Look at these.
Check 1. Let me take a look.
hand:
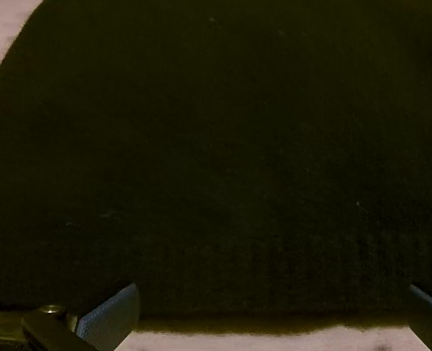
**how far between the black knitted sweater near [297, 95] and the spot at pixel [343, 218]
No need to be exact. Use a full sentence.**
From the black knitted sweater near [297, 95] to the spot at pixel [343, 218] it is 7 cm.

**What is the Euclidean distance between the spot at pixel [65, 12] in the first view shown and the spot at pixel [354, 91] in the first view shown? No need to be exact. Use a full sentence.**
The real-world distance between the spot at pixel [65, 12] in the first view shown and the spot at pixel [354, 91] in the first view shown is approximately 22 cm.

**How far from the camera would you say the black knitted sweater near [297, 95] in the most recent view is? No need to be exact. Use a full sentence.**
The image puts the black knitted sweater near [297, 95] in the most recent view at a depth of 22 cm.

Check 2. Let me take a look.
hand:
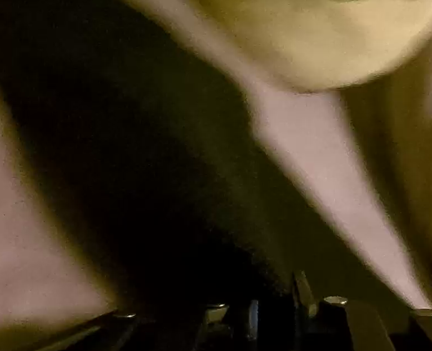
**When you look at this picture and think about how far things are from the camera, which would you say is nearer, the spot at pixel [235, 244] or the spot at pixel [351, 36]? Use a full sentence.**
Looking at the spot at pixel [235, 244] and the spot at pixel [351, 36], the camera sits closer to the spot at pixel [235, 244].

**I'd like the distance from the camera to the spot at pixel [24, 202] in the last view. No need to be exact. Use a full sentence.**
The distance from the camera to the spot at pixel [24, 202] in the last view is 15 cm.

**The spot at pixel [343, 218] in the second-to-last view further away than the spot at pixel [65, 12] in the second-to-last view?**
no

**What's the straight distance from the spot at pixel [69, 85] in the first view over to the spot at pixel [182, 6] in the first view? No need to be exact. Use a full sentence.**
Measured in 3D, the distance from the spot at pixel [69, 85] in the first view to the spot at pixel [182, 6] in the first view is 10 cm.

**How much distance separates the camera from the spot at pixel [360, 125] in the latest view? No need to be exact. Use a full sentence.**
In camera coordinates, the spot at pixel [360, 125] in the latest view has a depth of 43 cm.

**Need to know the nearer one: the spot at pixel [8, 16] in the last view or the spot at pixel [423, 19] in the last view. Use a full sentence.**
From the camera's viewpoint, the closer of the spot at pixel [8, 16] in the last view and the spot at pixel [423, 19] in the last view is the spot at pixel [8, 16] in the last view.

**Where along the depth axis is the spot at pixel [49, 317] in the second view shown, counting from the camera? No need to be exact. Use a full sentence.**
As far as I can tell, the spot at pixel [49, 317] in the second view shown is 13 cm from the camera.

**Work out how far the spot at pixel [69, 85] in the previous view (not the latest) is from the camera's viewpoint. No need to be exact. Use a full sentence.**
The estimated depth of the spot at pixel [69, 85] in the previous view (not the latest) from the camera is 25 cm.

